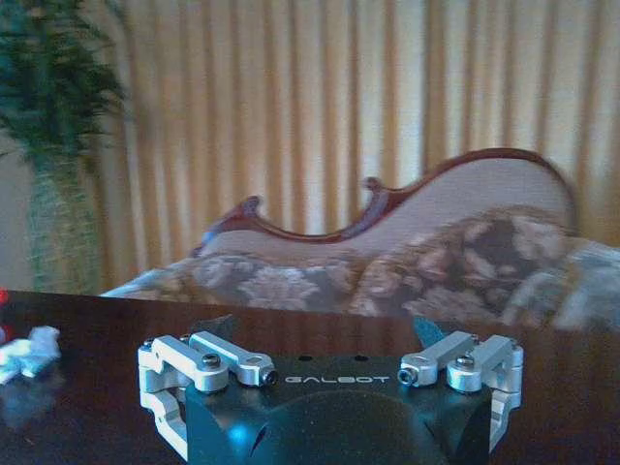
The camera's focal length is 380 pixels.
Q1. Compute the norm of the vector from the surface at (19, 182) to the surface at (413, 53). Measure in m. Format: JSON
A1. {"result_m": 2.650}

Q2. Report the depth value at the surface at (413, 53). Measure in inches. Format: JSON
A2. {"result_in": 79.3}

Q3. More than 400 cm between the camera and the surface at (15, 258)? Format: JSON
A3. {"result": false}

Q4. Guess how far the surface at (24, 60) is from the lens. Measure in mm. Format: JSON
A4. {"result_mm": 1700}

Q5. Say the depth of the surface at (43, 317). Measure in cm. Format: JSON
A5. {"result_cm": 57.7}

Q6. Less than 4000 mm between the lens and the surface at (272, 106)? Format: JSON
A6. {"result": true}

